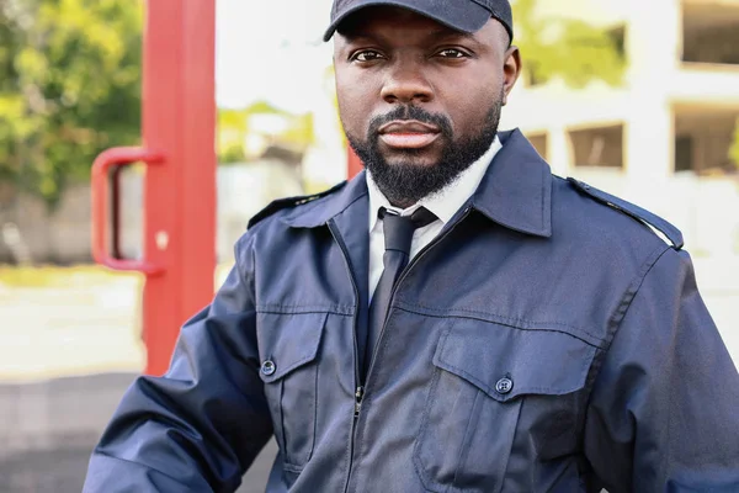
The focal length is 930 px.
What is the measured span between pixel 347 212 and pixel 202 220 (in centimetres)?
94

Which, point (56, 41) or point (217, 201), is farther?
point (56, 41)

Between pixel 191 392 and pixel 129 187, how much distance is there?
14342 millimetres

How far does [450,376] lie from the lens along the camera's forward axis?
1.29 meters

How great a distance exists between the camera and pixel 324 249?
1534 mm

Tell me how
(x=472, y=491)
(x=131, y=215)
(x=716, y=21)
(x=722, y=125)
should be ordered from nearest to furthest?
(x=472, y=491)
(x=722, y=125)
(x=716, y=21)
(x=131, y=215)

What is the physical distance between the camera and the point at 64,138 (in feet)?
56.8

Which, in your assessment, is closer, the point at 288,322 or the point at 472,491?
the point at 472,491

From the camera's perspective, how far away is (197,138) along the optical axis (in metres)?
2.34

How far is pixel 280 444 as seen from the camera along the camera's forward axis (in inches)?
58.4

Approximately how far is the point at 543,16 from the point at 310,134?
2.19 feet

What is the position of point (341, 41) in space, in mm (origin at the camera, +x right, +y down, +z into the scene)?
(-41, -304, 1386)

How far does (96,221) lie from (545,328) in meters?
1.60

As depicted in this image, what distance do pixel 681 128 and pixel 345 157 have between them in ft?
4.90

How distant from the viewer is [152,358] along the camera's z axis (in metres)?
2.43

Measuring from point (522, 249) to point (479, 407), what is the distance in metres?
0.24

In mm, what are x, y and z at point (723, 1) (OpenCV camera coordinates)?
(1979, -1366, 5219)

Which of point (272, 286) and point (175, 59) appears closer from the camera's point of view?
point (272, 286)

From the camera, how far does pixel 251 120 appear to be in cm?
241

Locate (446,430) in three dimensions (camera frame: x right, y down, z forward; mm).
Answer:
(105, 251, 1272)

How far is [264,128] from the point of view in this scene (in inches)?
94.0

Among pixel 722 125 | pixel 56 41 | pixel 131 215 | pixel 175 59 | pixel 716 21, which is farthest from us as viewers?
pixel 56 41

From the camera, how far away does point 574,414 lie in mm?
1244
